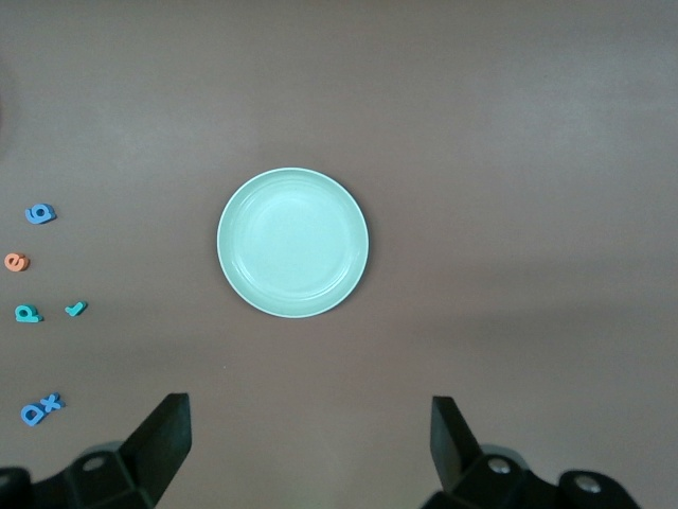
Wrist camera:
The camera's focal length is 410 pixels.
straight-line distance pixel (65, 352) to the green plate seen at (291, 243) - 37.5cm.
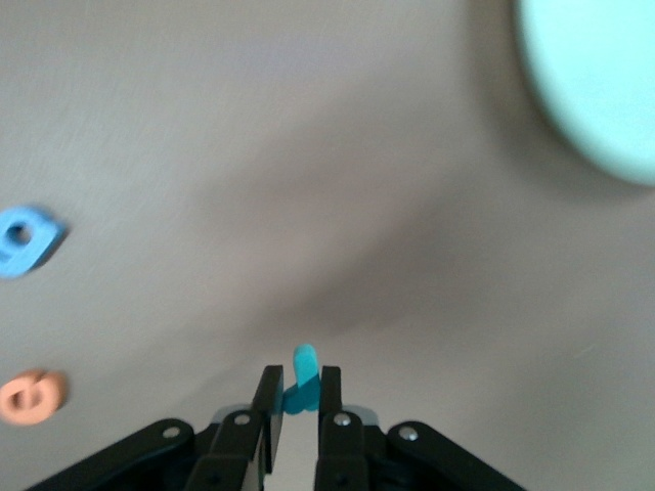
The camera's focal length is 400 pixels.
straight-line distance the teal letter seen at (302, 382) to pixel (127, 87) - 15.4cm.
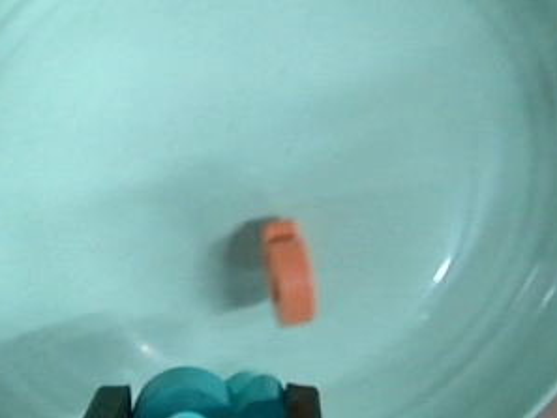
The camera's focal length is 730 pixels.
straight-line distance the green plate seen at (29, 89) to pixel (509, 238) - 13.8cm.
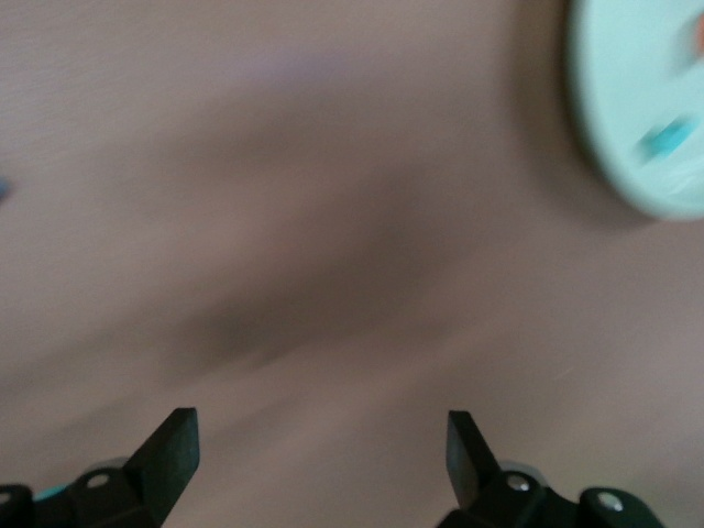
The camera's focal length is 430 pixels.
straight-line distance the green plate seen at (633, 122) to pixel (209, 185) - 21.7cm.
